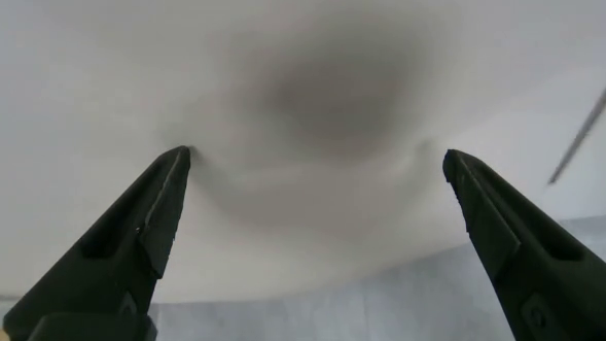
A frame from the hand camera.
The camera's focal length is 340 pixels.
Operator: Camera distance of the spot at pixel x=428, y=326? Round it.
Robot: 59 cm
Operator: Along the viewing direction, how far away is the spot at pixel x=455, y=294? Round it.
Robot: 58 cm
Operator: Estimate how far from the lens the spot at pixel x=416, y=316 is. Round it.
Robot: 60 cm
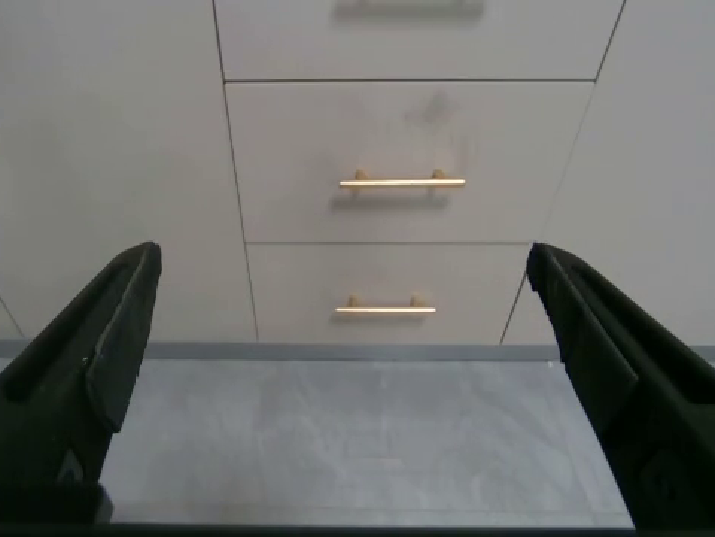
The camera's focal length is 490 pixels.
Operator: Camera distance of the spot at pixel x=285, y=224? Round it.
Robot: 68 cm
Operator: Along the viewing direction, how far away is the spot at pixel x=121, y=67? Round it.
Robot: 51 cm
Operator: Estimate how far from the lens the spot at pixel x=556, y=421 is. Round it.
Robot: 81 cm
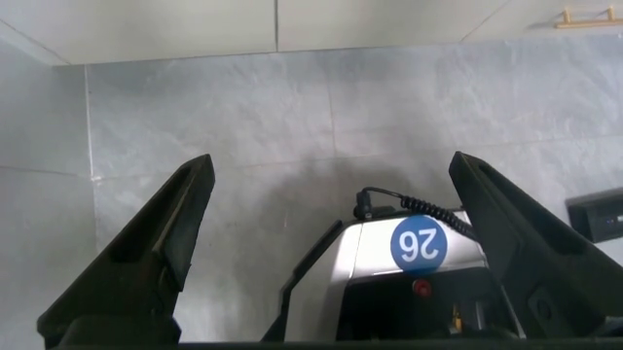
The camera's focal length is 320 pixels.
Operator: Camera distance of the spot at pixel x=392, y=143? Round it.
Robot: 76 cm
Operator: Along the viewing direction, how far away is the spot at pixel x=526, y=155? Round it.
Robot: 81 cm
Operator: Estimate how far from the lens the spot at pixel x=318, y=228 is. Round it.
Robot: 74 cm
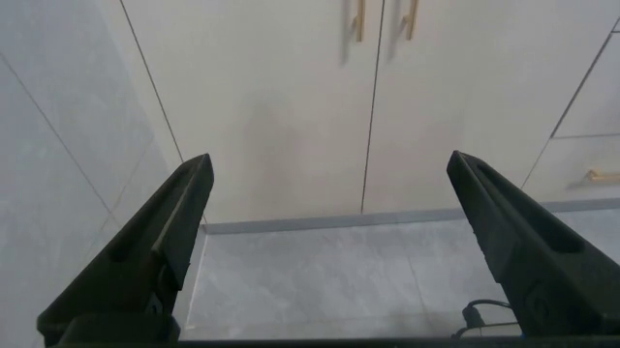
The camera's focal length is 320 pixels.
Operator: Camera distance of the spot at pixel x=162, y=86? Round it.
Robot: 53 cm
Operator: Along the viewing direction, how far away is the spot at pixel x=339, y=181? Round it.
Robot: 71 cm
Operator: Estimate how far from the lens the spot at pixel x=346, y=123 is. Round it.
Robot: 61 cm
